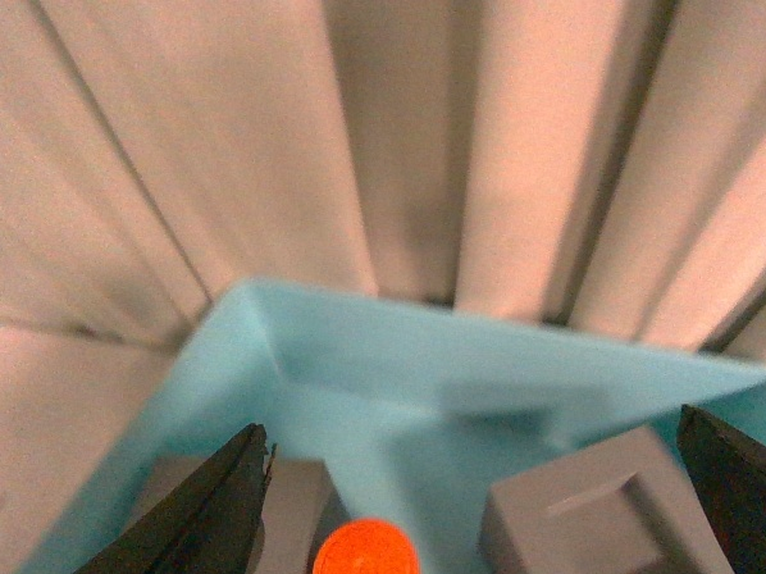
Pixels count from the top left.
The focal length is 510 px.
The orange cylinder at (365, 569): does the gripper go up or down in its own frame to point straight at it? Down.
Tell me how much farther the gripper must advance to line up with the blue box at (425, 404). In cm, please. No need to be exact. 20 cm.
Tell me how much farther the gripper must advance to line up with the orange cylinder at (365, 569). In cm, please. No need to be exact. 6 cm.
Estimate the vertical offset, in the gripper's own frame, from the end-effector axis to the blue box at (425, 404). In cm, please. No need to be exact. Down by 16 cm.
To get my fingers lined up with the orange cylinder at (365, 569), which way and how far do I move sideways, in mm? Left by 27 mm.
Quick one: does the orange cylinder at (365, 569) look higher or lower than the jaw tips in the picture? Lower.
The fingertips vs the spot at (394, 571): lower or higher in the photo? Higher.
